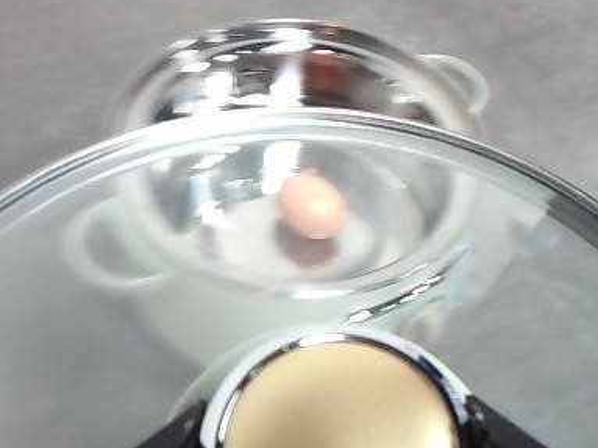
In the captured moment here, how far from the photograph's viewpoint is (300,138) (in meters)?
0.22

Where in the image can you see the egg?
(311, 205)

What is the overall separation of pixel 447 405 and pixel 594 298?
0.10 metres

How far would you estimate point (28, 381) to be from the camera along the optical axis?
0.19m

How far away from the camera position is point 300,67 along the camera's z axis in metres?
0.53

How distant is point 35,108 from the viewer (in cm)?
64.9

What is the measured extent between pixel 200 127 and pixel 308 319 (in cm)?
6.7

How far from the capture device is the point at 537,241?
20.2 cm

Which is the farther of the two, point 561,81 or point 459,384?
point 561,81

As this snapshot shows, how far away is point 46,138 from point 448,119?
34.8 centimetres

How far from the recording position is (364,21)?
0.75 meters

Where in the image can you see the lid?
[295,294]

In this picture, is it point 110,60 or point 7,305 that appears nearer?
point 7,305

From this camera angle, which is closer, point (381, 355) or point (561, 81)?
point (381, 355)

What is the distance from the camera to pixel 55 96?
660mm

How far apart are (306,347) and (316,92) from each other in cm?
43.8

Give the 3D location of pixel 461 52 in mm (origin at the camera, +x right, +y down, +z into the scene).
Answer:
(165, -174, 729)

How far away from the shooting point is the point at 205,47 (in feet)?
1.67

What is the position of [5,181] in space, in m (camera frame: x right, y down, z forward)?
(-0.238, -0.033, 0.597)
